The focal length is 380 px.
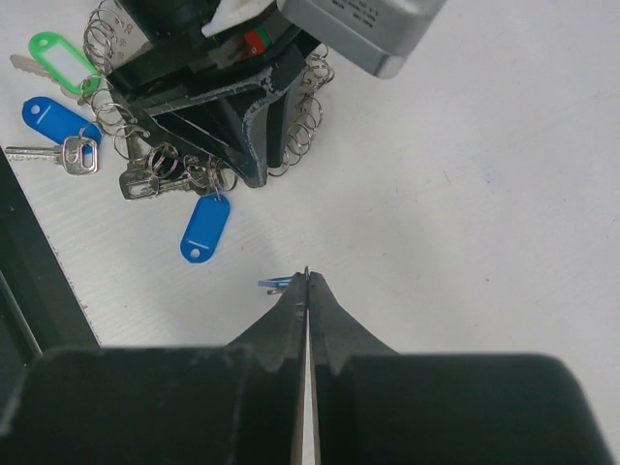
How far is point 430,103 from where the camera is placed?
29.4 centimetres

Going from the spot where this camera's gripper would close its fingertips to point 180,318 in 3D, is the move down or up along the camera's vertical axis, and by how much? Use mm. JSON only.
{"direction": "down", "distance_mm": 33}

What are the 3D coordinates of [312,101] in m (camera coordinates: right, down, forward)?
(0.001, -0.099, 0.273)

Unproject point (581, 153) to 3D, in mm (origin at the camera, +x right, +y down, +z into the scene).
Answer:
(232, -72, 320)

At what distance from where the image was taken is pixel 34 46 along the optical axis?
0.776ft

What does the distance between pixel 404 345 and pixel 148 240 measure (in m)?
0.187

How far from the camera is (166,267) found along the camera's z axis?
9.45 inches

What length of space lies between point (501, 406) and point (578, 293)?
13.45 inches

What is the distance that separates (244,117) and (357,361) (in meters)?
0.154

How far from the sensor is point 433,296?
0.276 meters

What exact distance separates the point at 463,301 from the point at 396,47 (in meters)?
0.222

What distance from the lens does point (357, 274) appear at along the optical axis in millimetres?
266

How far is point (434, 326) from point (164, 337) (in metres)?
0.186

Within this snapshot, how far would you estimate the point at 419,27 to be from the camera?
0.100 meters

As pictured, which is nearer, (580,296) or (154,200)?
(154,200)

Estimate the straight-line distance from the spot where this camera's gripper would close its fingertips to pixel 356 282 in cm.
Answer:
12.1

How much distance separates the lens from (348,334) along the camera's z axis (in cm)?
8.7

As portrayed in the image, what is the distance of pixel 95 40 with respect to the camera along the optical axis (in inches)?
9.71

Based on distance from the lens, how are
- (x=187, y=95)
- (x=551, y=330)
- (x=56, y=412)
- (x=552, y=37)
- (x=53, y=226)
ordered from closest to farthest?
(x=56, y=412)
(x=187, y=95)
(x=53, y=226)
(x=551, y=330)
(x=552, y=37)

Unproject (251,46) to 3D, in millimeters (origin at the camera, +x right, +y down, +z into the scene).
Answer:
(-21, -68, 133)

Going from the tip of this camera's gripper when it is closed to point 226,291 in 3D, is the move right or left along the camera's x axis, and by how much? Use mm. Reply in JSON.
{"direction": "left", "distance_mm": 54}

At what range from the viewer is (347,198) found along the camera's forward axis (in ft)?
0.888

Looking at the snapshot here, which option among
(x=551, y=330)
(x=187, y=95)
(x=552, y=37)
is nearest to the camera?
(x=187, y=95)

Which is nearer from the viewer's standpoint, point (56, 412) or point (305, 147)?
point (56, 412)

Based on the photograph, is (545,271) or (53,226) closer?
(53,226)

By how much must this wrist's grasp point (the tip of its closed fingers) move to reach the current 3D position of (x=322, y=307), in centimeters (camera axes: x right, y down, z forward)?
(0.4, 0.2, -4.4)

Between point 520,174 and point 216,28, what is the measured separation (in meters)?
0.271
